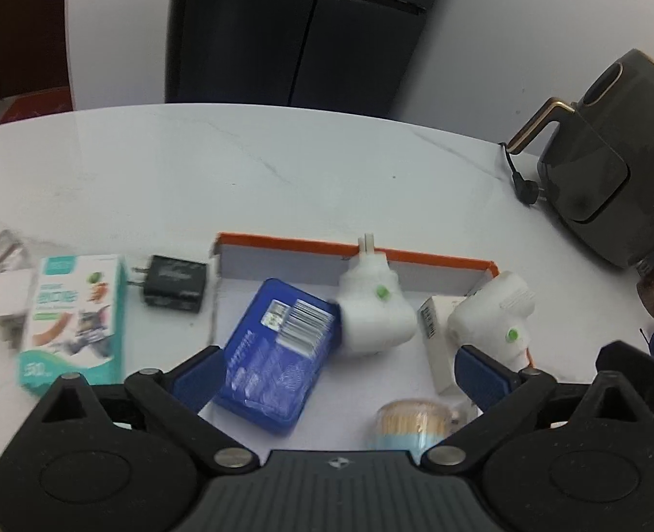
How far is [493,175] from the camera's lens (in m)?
0.495

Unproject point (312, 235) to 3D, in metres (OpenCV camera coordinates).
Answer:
(-0.013, -0.028, 0.328)

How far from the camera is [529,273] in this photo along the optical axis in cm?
37.7

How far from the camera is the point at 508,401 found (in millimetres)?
75

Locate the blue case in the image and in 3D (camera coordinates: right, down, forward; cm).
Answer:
[278,353], at (-2.9, 5.2, 21.1)

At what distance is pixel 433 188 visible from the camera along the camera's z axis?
0.425m

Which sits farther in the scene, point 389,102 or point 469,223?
point 389,102

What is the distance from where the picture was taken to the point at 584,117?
1.262 feet

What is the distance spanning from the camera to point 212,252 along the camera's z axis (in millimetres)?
244

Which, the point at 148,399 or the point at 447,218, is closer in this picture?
the point at 148,399

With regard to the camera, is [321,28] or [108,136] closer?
[108,136]

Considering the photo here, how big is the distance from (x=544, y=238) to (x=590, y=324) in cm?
13.6

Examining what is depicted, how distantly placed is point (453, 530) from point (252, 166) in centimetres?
37.1

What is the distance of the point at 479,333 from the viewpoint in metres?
0.225

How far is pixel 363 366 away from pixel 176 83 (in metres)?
1.219

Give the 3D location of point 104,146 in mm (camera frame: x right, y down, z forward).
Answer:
(-253, -135, 338)

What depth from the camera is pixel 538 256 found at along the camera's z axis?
0.403 m

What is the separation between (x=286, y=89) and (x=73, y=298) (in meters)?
1.171
